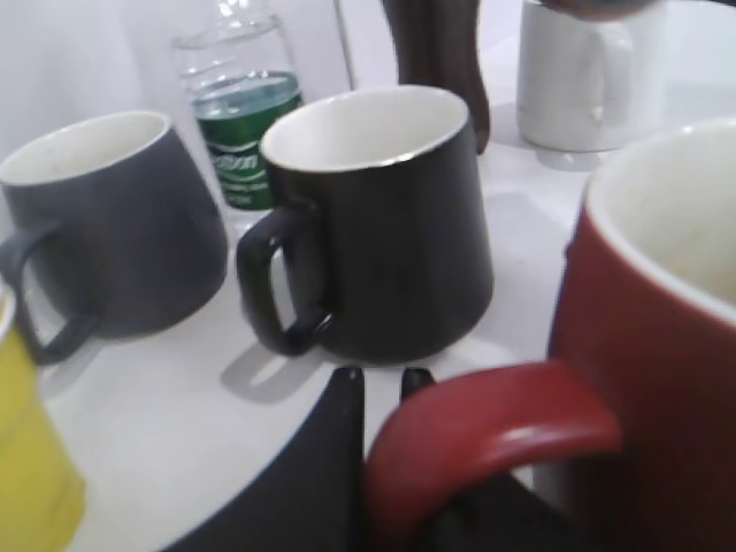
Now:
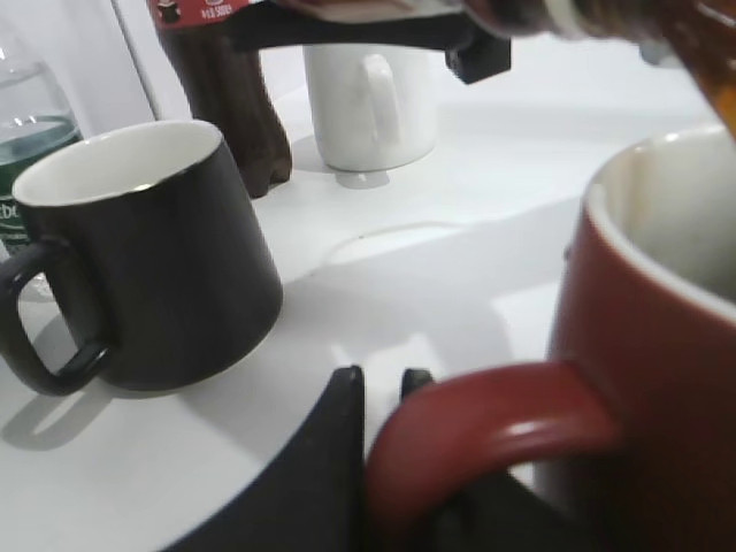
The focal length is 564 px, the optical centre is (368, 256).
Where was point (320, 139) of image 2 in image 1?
[521, 109]
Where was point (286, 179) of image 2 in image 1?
[481, 153]
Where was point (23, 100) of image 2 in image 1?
[260, 54]
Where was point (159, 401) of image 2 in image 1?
[367, 374]
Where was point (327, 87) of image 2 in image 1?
[547, 56]
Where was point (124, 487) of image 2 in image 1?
hidden
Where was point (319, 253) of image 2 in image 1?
[524, 239]
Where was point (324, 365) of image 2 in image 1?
hidden
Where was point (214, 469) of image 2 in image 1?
hidden
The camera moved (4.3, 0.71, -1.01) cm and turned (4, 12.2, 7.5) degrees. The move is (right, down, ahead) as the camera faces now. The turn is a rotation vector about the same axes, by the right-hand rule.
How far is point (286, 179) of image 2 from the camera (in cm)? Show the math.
Same point in image 1: (481, 153)
Lens distortion: small
Corrected for the turn = (481, 153) rotated by (-4, -12.2, -7.5) degrees = (348, 189)
Shift in x = 348 - 286 = 62 px
Pixels from centre = 348 - 368 = -20 px
Depth = (focal length · move right - pixels from centre · move ahead) / shift = (564 · 4.3 - (-20) · (-1.01)) / 62 = (2425.2 - 20.2) / 62 = 2405 / 62 = 38.8 cm
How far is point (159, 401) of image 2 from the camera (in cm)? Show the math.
Same point in image 1: (367, 374)
Lens distortion: small
Corrected for the turn = (367, 374) rotated by (-4, -12.2, -7.5) degrees = (263, 426)
Shift in x = 263 - 159 = 104 px
Pixels from centre = 263 - 368 = -105 px
Depth = (focal length · move right - pixels from centre · move ahead) / shift = (564 · 4.3 - (-105) · (-1.01)) / 104 = (2425.2 - 106.05) / 104 = 2319.15 / 104 = 22.3 cm
